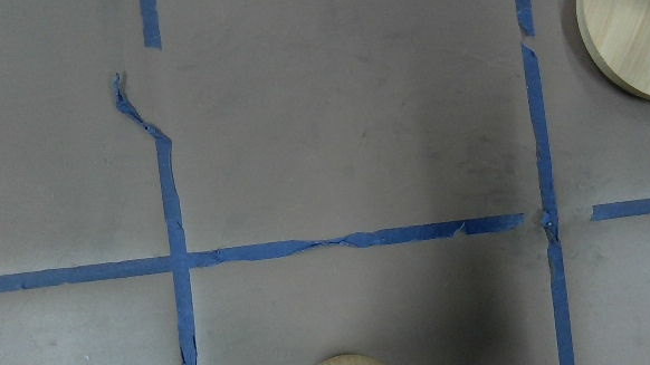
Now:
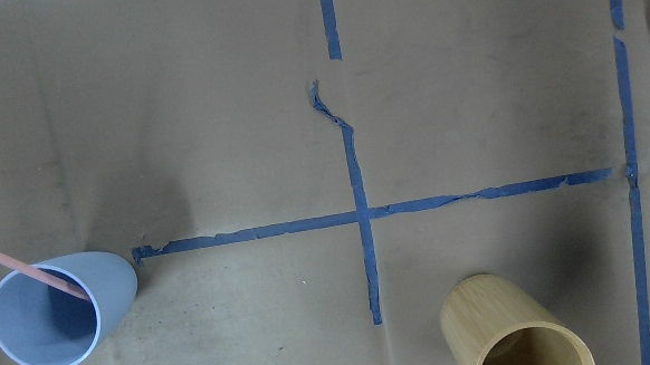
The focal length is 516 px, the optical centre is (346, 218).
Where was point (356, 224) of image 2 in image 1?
[169, 275]
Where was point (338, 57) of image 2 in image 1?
[156, 44]
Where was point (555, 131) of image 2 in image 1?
[448, 160]
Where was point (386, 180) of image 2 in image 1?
[215, 214]
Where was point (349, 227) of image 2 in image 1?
[157, 278]
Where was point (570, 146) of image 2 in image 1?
[467, 182]
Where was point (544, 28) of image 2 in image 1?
[432, 27]
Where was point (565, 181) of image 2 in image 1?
[462, 228]
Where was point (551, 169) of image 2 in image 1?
[442, 210]
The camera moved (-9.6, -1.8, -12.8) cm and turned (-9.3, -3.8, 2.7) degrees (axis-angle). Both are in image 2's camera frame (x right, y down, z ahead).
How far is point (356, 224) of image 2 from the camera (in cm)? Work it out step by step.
Same point in image 1: (169, 275)
Lens distortion: small
Corrected for the turn = (169, 275) rotated by (9.3, 3.8, -2.7) degrees = (208, 198)
Disparity in x = 208 - 356 = -148 px
Pixels from centre = 208 - 346 = -138 px
Depth = (focal length * move right - pixels from centre * move ahead) / disparity = (516 * (-9.6) - (-138) * (-12.8)) / (-148) = (-4953.6 - 1766.4) / (-148) = -6720 / (-148) = 45.4 cm
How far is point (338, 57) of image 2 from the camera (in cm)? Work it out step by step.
Same point in image 1: (156, 44)
Lens distortion: small
Corrected for the turn = (156, 44) rotated by (9.3, 3.8, -2.7) degrees = (172, -41)
Disparity in x = 172 - 338 = -166 px
Pixels from centre = 172 - 346 = -174 px
Depth = (focal length * move right - pixels from centre * move ahead) / disparity = (516 * (-9.6) - (-174) * (-12.8)) / (-166) = (-4953.6 - 2227.2) / (-166) = -7180.8 / (-166) = 43.3 cm
